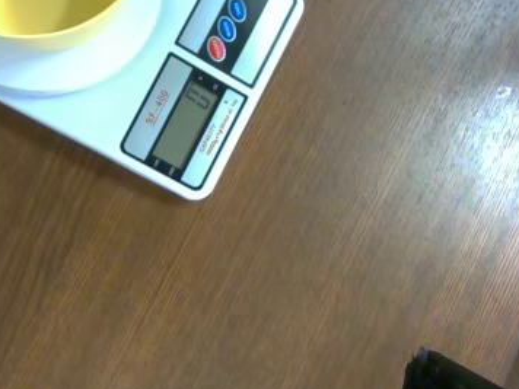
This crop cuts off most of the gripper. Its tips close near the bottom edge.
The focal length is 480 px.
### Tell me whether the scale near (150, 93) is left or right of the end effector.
left

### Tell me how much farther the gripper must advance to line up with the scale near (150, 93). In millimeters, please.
~214 millimeters

